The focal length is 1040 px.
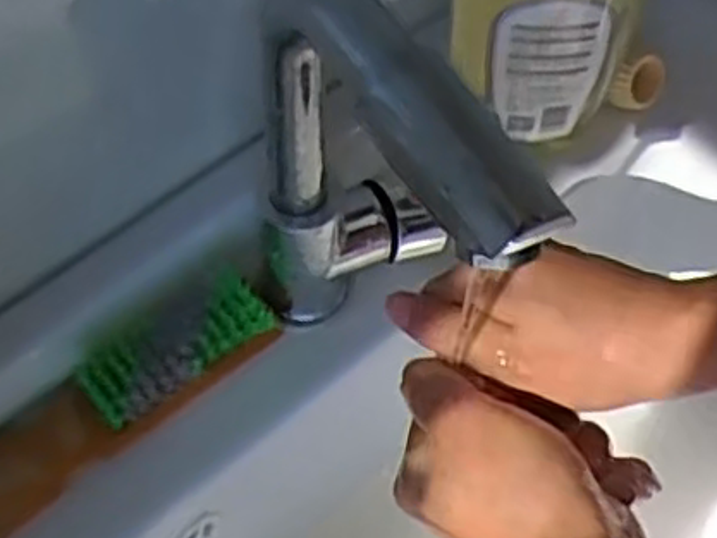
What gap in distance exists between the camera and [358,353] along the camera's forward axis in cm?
52.5

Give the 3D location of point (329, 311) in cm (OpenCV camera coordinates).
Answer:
(-1.4, 2.1, 50.8)

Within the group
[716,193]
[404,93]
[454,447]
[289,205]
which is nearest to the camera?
[404,93]

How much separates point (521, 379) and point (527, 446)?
3.7cm

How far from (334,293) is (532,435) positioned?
170 mm

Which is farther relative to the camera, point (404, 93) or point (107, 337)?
point (107, 337)

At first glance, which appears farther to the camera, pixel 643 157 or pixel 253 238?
pixel 643 157

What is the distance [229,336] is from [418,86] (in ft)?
0.752

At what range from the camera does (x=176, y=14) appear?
0.544 metres

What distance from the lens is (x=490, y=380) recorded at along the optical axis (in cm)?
38.9

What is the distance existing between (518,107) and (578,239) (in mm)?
147

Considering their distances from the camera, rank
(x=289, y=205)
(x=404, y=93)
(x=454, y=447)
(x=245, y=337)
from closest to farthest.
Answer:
1. (x=404, y=93)
2. (x=454, y=447)
3. (x=289, y=205)
4. (x=245, y=337)

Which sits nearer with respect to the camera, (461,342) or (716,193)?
(461,342)

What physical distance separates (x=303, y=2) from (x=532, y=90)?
0.676 ft

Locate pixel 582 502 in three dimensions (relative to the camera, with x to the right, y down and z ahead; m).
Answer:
(0.074, 0.078, 0.343)

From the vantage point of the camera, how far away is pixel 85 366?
0.469 meters

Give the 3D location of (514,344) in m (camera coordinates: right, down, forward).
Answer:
(0.058, 0.028, 0.380)

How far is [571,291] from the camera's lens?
0.373 m

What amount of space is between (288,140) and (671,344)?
15.9cm

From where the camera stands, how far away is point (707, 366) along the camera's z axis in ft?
1.186

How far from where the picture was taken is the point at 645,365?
36.7cm

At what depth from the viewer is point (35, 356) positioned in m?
0.480

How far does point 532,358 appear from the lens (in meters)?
0.379
